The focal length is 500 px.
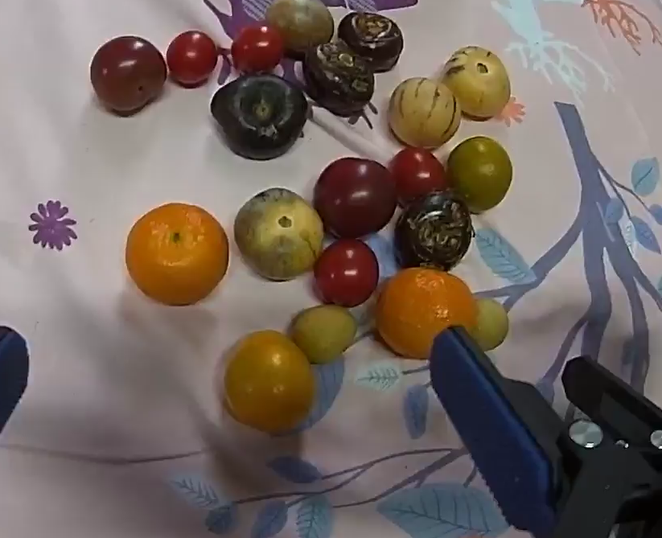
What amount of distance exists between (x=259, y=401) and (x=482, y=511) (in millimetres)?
130

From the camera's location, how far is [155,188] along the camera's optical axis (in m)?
0.234

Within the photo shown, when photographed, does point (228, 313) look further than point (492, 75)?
No

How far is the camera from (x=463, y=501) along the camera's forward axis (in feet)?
0.719

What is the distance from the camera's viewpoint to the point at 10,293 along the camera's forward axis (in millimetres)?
197

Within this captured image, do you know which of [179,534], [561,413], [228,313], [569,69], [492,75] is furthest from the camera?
[569,69]

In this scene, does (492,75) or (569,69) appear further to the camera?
(569,69)

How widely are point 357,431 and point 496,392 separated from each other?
14.1cm

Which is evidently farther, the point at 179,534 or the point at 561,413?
the point at 561,413

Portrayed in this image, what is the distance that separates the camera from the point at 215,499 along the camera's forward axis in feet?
0.645

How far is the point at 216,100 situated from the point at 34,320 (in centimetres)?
14.3

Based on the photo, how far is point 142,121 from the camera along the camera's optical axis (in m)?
0.242

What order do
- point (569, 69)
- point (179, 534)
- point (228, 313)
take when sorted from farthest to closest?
point (569, 69) → point (228, 313) → point (179, 534)

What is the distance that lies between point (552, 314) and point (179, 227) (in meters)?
0.213

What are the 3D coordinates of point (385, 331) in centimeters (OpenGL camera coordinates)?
(2.5, -2.8, -22.2)

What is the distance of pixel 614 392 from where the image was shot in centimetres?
14.1

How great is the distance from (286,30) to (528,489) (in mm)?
255

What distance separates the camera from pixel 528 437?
82 millimetres

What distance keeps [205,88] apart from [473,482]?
0.835 ft

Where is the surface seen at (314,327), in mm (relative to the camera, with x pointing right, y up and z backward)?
(-7, -26, -217)

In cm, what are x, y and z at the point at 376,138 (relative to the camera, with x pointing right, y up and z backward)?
(2.7, 7.3, -27.6)

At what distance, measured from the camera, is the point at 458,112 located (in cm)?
25.9

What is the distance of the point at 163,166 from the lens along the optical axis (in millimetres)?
239
